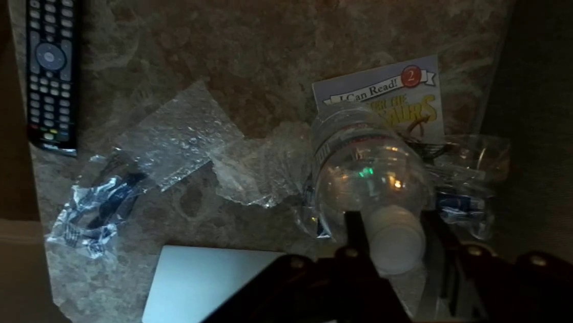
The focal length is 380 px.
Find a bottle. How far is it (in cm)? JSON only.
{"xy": [370, 178], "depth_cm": 18.0}
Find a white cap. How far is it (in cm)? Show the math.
Pixel: (392, 226)
Edge pixels: (389, 206), (402, 272)
Span in the image = sqrt((402 - 389)^2 + (272 - 206)^2) = 67 px
Physical span ≈ 2.8 cm
Distance = focal length * physical span / span in the image = 380 * 2.8 / 67 = 15.9 cm
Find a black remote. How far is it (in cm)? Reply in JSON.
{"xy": [60, 24], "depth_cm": 38.2}
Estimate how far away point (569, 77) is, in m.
0.369
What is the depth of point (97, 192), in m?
0.447
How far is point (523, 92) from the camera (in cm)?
41.4
